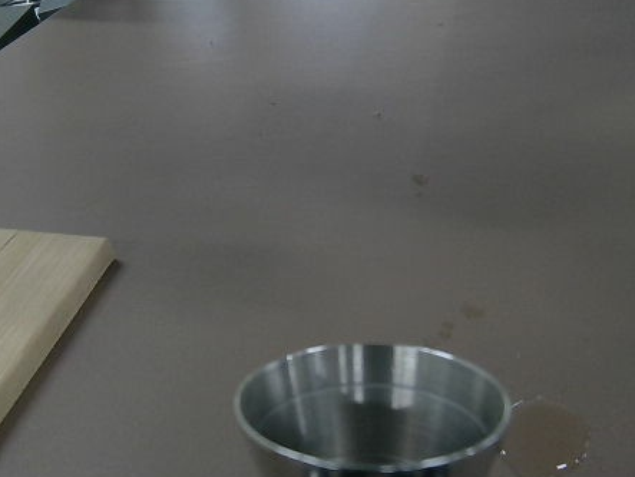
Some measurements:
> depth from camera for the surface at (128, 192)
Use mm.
Approx. 493 mm.
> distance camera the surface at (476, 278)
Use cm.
Approx. 39.0 cm.
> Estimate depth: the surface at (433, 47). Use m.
Approx. 0.670 m.
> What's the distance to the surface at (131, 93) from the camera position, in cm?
Approx. 63.3 cm.
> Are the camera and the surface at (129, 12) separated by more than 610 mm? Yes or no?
Yes.
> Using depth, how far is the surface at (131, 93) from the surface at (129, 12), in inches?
Approx. 9.6 in.
